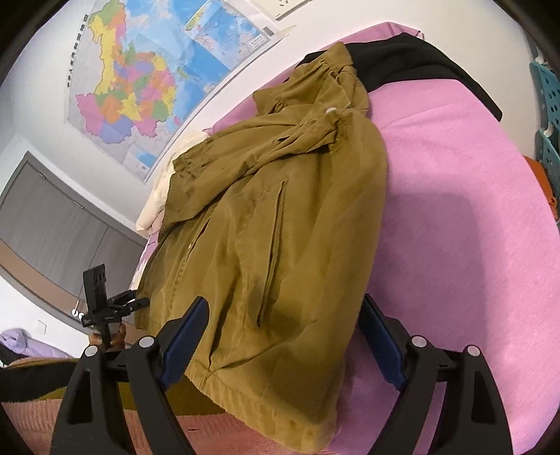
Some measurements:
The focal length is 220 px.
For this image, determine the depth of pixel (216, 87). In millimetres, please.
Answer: 456 mm
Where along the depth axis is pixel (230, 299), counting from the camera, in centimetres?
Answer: 16.2 cm
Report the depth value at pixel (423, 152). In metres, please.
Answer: 0.133 m
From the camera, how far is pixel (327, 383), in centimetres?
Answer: 8.6 cm
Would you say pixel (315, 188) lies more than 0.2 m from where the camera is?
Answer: No
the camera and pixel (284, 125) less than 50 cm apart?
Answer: Yes
